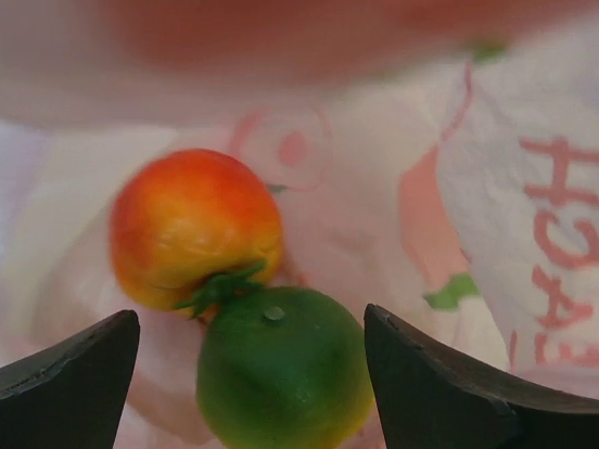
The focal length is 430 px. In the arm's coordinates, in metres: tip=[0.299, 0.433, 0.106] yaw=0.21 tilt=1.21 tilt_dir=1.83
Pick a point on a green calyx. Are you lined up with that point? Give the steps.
Green calyx: pixel (224, 286)
Where the gripper would land if it went straight down: (255, 326)
Error right in the picture: about -0.015 m
Error up in the picture: about 0.017 m
Picture right, in the arm's axes = (cos(yaw), sin(yaw)) = (cos(0.21), sin(0.21)) = (0.978, 0.208)
Picture up, in the arm's axes = (-sin(yaw), cos(yaw)) = (-0.208, 0.978)
Move = error right * picture right + error up * picture up = -0.015 * (0.978, 0.208) + 0.017 * (-0.208, 0.978) = (-0.018, 0.014) m
Goal = tip + move = (0.299, 0.433) + (-0.018, 0.014) = (0.281, 0.447) m
Distance to move = sqrt((-0.018)^2 + 0.014^2) = 0.023 m
Lined up (within 0.02 m)? 0.023 >= 0.02, so no
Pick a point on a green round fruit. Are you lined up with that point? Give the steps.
Green round fruit: pixel (284, 374)
Where the gripper would land if it went straight down: (255, 326)
Error right in the picture: about 0.010 m
Error up in the picture: about -0.019 m
Picture right, in the arm's axes = (cos(yaw), sin(yaw)) = (cos(0.21), sin(0.21)) = (0.978, 0.208)
Picture up, in the arm's axes = (-sin(yaw), cos(yaw)) = (-0.208, 0.978)
Move = error right * picture right + error up * picture up = 0.010 * (0.978, 0.208) + (-0.019) * (-0.208, 0.978) = (0.014, -0.017) m
Goal = tip + move = (0.299, 0.433) + (0.014, -0.017) = (0.313, 0.416) m
Distance to move = sqrt(0.014^2 + (-0.017)^2) = 0.022 m
Lined up (within 0.02 m)? 0.022 >= 0.02, so no
